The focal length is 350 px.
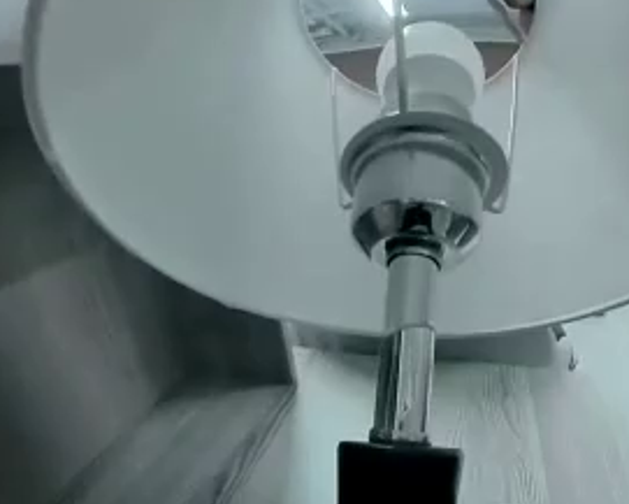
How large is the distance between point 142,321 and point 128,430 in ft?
0.367

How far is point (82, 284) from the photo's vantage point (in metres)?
0.299

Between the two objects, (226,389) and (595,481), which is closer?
(595,481)

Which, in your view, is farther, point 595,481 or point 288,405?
point 288,405

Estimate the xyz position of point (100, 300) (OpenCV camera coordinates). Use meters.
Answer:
(-0.201, 0.037, 0.316)

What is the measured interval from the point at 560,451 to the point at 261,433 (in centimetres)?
27.2

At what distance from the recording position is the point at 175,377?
1.276 feet

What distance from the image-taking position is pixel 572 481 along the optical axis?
0.182m

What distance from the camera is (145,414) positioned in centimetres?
33.4

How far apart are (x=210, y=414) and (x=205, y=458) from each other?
6.5cm

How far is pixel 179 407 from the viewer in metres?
0.343

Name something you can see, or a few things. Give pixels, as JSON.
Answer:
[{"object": "shade", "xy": [172, 63]}]

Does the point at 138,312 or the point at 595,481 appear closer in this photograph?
the point at 595,481

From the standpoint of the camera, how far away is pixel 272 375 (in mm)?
378

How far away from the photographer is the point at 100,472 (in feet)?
0.823

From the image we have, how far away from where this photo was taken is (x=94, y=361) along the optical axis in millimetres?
301

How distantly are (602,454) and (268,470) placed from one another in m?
0.289

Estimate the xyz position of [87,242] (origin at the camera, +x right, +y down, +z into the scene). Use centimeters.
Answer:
(-20.4, -1.6, 30.6)
